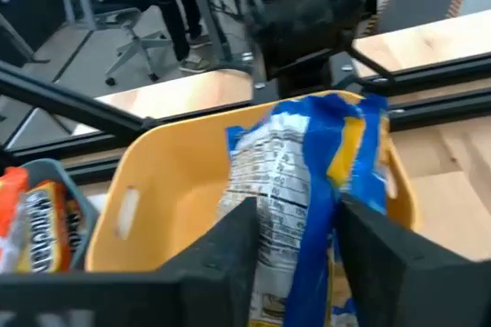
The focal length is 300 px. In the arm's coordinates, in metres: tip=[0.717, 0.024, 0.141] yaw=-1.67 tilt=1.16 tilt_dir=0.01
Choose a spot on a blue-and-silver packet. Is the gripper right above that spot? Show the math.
Blue-and-silver packet: pixel (305, 172)
Spot straight below the gripper: (292, 214)
Offset right in the image ≈ 0.008 m
Offset up in the image ≈ 0.002 m
Image right, in the arm's axes = (cos(yaw), sin(yaw)) = (cos(-1.67), sin(-1.67)) = (-0.099, -0.995)
Image up, in the arm's axes = (-sin(yaw), cos(yaw)) = (0.995, -0.099)
Move = offset right × image right + offset up × image up = 0.008 × (-0.099, -0.995) + 0.002 × (0.995, -0.099) = (0.001, -0.008) m
Goal = tip + move = (0.717, 0.024) + (0.001, -0.008) = (0.718, 0.016) m
Length of the move = √(0.001² + (-0.008)²) = 0.008 m
Lined up (within 0.02 m)? 0.008 < 0.02, so yes
